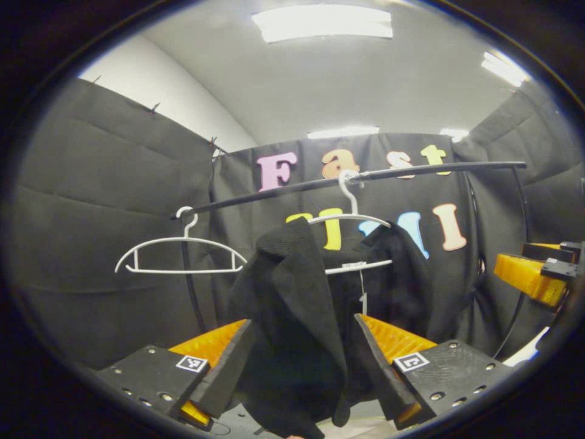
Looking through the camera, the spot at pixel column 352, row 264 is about 34.3 cm away.
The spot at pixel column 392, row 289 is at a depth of 32.9 cm.
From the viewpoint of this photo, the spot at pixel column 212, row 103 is 191.5 cm away.
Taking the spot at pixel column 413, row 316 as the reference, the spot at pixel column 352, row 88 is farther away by 157.0 cm.
